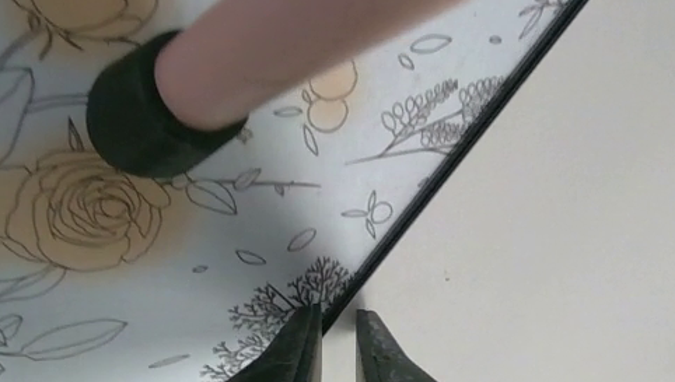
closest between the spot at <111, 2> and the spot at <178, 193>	The spot at <111, 2>
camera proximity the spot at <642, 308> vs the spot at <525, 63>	The spot at <525, 63>
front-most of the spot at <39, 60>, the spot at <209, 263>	The spot at <39, 60>
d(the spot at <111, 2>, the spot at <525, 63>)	3.4 inches
